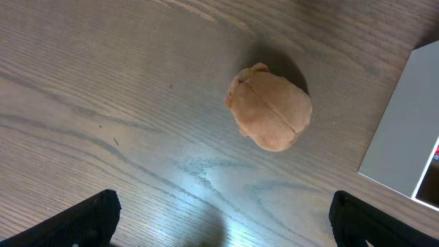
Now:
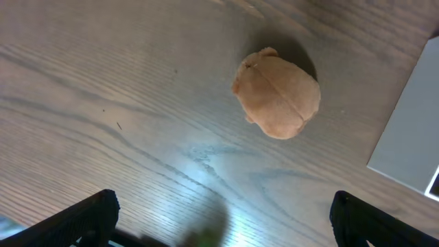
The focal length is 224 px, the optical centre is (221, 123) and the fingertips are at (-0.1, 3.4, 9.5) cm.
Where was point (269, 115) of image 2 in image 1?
[262, 129]
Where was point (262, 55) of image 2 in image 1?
[253, 71]
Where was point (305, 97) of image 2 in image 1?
[296, 110]
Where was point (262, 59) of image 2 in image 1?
[253, 74]
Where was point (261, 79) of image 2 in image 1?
[253, 94]
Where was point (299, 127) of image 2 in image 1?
[291, 139]
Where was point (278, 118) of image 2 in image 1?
[270, 131]
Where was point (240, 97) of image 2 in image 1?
[233, 112]
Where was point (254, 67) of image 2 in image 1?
[246, 83]
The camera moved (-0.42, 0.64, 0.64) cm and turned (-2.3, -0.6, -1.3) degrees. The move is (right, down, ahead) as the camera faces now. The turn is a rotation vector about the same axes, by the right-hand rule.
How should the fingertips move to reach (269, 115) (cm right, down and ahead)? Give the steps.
Same point in image 1: (262, 129)
Lens distortion: small
Corrected for the turn = (262, 129) rotated by (2.3, 0.6, 1.3) degrees = (264, 121)
Disparity in y = 121 - 115 = 6 px, too small to triangulate
Depth ≈ 25.0 cm
Right of the camera = (x - centre x) * depth / focal length = (269 - 221) * 25.0 / 224 = 5.4 cm
Down from the camera = (y - centre y) * depth / focal length = (115 - 123) * 25.0 / 224 = -0.9 cm
Offset = (right, down, depth) - fingertips = (5.4, -0.9, 25.0) - (-0.1, 3.4, 9.5) = (5.5, -4.3, 15.5) cm
Would closing now pinch that exact spot? no
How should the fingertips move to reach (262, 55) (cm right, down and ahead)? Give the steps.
Same point in image 1: (253, 71)
Lens distortion: small
Corrected for the turn = (253, 71) rotated by (2.3, 0.6, 1.3) degrees = (257, 62)
Disparity in y = 62 - 55 = 7 px, too small to triangulate
Depth ≈ 26.0 cm
Right of the camera = (x - centre x) * depth / focal length = (262 - 221) * 26.0 / 224 = 4.8 cm
Down from the camera = (y - centre y) * depth / focal length = (55 - 123) * 26.0 / 224 = -7.9 cm
Offset = (right, down, depth) - fingertips = (4.8, -7.9, 26.0) - (-0.1, 3.4, 9.5) = (4.9, -11.3, 16.5) cm
Would closing now pinch that exact spot? no
